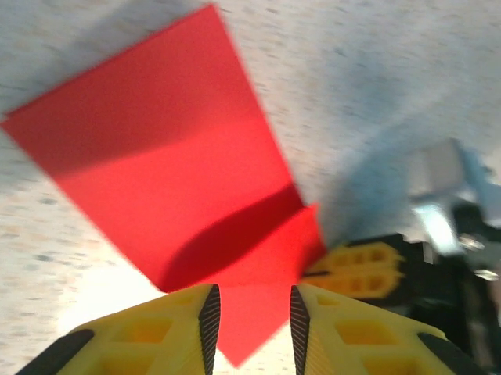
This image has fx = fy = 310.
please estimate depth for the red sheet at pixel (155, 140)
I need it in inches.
Looks like 5.7 in.
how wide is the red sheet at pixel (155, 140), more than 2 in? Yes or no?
yes
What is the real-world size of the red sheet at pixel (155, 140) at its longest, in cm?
I'd put the red sheet at pixel (155, 140) at 16.2 cm.
